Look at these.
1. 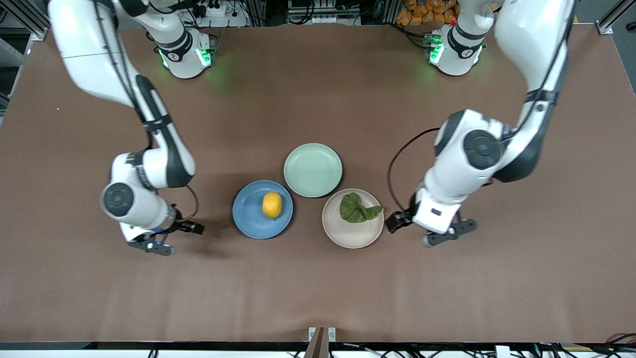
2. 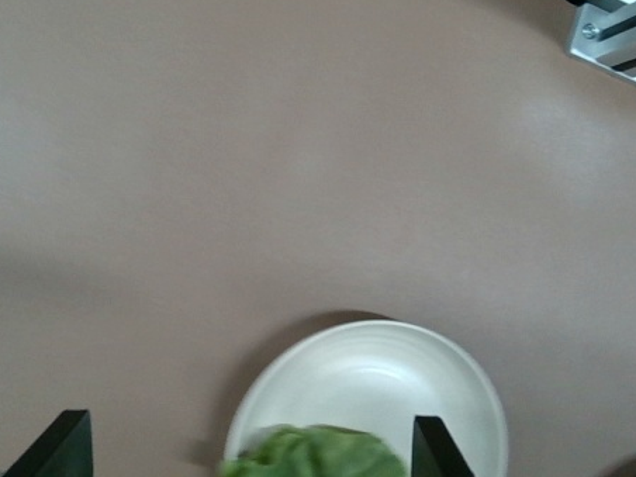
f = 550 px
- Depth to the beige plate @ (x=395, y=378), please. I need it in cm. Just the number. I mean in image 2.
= 39.2
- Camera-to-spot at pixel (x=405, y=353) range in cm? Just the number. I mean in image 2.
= 38.7
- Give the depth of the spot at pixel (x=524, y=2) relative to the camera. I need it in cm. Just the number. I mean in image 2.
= 41.3
